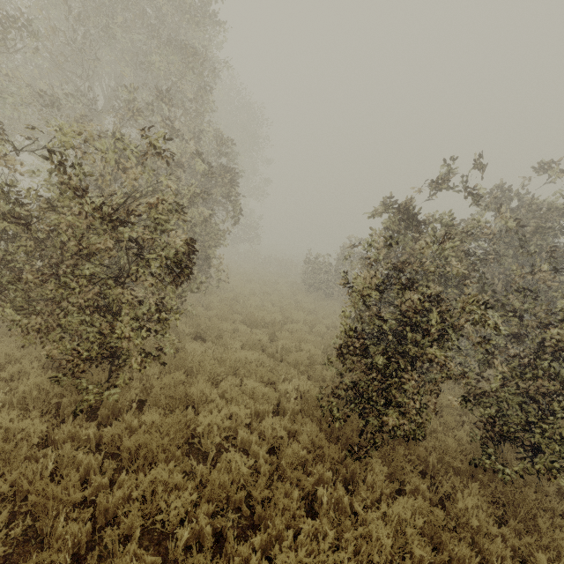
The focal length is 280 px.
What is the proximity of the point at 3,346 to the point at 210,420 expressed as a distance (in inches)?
163

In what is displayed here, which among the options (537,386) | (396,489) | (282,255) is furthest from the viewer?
(282,255)

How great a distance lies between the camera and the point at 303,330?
10586 mm

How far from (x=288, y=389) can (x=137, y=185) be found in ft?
17.4

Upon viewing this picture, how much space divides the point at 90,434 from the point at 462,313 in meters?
5.57

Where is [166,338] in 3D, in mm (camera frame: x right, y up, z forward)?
(-1968, -965, 4789)

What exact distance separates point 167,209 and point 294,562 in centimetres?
456

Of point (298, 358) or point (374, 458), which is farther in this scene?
point (298, 358)

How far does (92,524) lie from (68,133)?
4.31 metres

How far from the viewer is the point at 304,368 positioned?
7680 millimetres

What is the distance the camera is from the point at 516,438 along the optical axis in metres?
4.57

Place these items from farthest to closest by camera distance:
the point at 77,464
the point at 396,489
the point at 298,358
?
the point at 298,358 > the point at 396,489 > the point at 77,464

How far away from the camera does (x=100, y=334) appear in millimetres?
4203

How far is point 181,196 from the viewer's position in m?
7.44

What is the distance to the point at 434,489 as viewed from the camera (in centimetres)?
463

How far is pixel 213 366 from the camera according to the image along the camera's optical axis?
257 inches

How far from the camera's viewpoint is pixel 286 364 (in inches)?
308

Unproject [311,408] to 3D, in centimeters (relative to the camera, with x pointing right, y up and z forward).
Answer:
(60, -258, 575)

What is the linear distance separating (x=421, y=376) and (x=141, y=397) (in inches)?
189

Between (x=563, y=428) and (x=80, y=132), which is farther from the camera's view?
(x=563, y=428)

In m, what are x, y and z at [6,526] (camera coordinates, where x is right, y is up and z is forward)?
(-2.96, -2.63, 3.03)

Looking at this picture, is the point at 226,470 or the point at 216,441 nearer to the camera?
the point at 226,470

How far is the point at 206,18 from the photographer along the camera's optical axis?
913 centimetres
